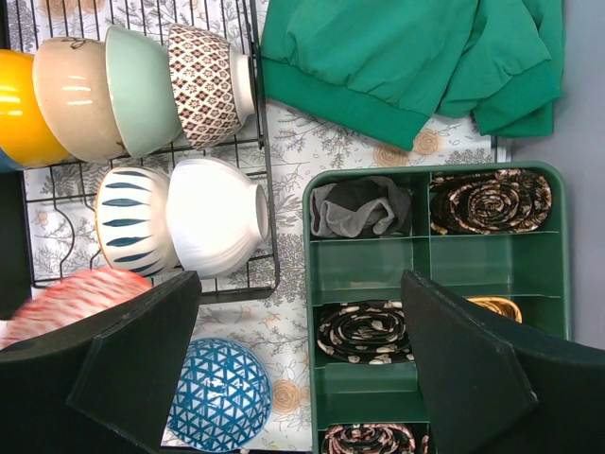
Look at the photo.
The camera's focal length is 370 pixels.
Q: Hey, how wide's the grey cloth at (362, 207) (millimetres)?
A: 57 millimetres
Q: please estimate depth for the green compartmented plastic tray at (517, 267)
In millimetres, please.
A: 400 millimetres
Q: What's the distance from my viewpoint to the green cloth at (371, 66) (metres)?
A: 0.362 metres
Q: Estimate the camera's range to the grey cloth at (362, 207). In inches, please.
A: 14.3 inches
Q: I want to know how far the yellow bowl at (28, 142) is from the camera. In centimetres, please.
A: 33.8 centimetres
